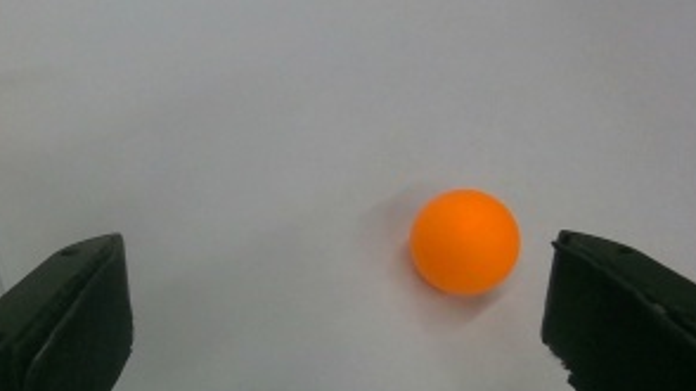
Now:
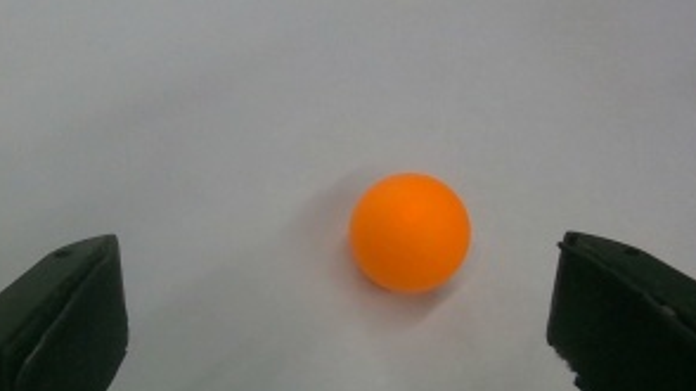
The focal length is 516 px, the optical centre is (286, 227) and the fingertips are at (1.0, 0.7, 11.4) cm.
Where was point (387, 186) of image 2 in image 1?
[445, 200]
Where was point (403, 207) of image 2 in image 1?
[460, 219]
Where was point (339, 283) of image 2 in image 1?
[397, 284]
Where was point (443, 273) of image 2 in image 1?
[494, 279]
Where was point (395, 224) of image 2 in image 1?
[454, 233]
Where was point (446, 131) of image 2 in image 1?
[494, 153]
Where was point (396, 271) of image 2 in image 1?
[453, 274]
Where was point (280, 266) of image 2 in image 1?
[345, 267]
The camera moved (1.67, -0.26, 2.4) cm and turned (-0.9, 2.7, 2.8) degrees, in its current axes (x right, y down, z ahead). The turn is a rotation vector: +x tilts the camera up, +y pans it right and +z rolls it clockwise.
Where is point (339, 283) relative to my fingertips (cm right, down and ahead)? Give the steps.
Same point in image 1: (397, 284)
Lens distortion: small
Corrected for the turn = (397, 284) rotated by (0.9, -2.7, -2.8) degrees = (374, 270)
Shift in x = 374 - 339 = 35 px
Pixels from centre = 374 - 286 = 88 px
Depth = (focal length * move right - pixels from centre * move ahead) / shift = (516 * 1.67 - 88 * 2.4) / 35 = (861.72 - 211.2) / 35 = 650.52 / 35 = 18.6 cm
Right of the camera = (x - centre x) * depth / focal length = (339 - 286) * 18.6 / 516 = 1.9 cm
Down from the camera = (y - centre y) * depth / focal length = (283 - 227) * 18.6 / 516 = 2.0 cm
From the fingertips = (right, down, depth) - fingertips = (1.9, 2.0, 18.6) - (1.0, 0.7, 11.4) = (0.9, 1.3, 7.2) cm
Between the fingers? no
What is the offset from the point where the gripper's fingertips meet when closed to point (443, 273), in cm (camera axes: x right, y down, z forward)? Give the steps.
Same point in image 1: (494, 279)
Lens distortion: small
Corrected for the turn = (494, 279) rotated by (0.9, -2.7, -2.8) degrees = (468, 261)
Shift in x = 468 - 443 = 25 px
Pixels from centre = 468 - 286 = 182 px
Depth = (focal length * move right - pixels from centre * move ahead) / shift = (516 * 1.67 - 182 * 2.4) / 25 = (861.72 - 436.8) / 25 = 424.92 / 25 = 17.0 cm
Right of the camera = (x - centre x) * depth / focal length = (443 - 286) * 17.0 / 516 = 5.2 cm
Down from the camera = (y - centre y) * depth / focal length = (273 - 227) * 17.0 / 516 = 1.5 cm
From the fingertips = (right, down, depth) - fingertips = (5.2, 1.5, 17.0) - (1.0, 0.7, 11.4) = (4.2, 0.8, 5.6) cm
Between the fingers? no
